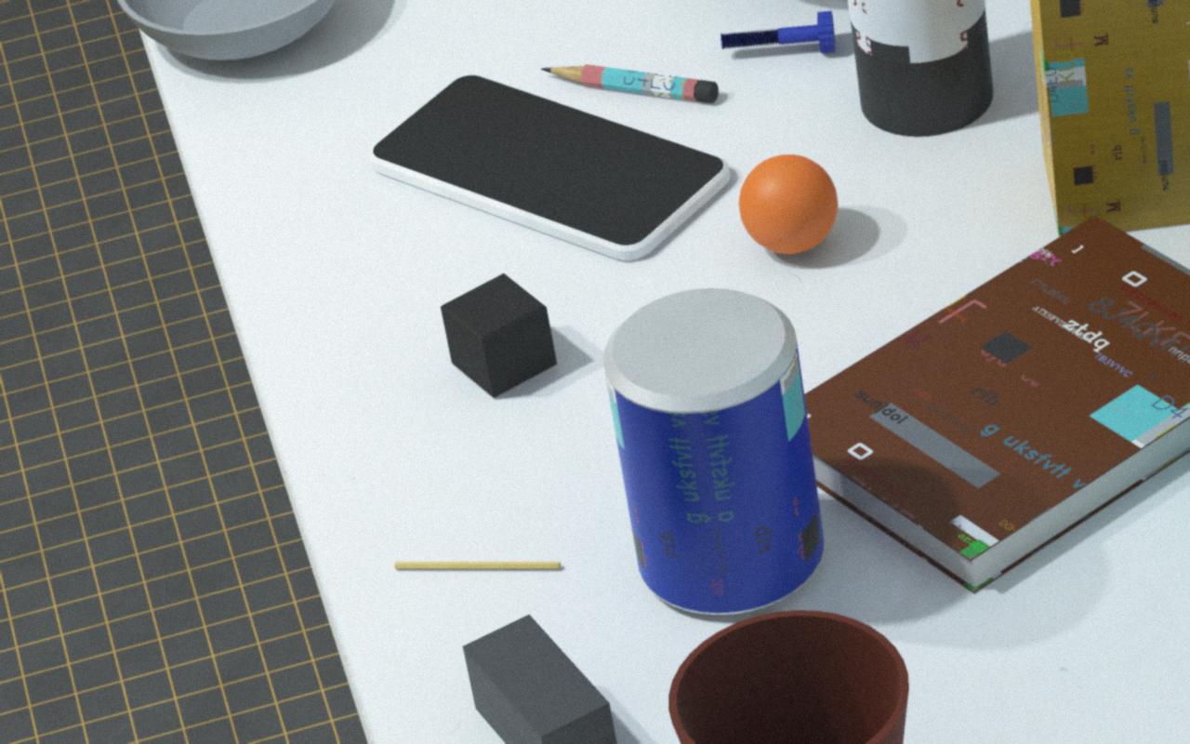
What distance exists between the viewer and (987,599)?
5.227ft

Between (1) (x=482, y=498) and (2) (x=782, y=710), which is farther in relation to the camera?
(1) (x=482, y=498)

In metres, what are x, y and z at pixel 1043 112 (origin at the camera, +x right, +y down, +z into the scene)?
(0.191, -0.111, 1.764)

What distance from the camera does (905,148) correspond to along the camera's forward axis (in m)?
1.832

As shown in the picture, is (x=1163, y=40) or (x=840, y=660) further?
(x=1163, y=40)

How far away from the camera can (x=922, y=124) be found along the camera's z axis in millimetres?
1833

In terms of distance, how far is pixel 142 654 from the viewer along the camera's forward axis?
286.1 cm

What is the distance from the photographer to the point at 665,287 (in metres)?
1.777

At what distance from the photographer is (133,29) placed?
3.492 metres

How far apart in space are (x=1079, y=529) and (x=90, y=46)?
199.1 centimetres

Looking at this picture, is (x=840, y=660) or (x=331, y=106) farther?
(x=331, y=106)

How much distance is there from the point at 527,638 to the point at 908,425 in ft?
0.634

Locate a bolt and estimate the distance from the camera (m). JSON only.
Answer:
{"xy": [787, 35], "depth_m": 1.894}

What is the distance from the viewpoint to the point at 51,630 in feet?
9.497

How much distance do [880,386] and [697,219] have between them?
0.170 m

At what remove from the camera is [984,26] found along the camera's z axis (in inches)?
71.84

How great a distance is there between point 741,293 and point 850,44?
34.6 cm

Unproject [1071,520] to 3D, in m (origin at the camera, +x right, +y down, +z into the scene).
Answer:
(0.186, 0.058, 1.618)

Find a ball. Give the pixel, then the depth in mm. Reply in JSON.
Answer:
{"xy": [788, 204], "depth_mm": 1754}
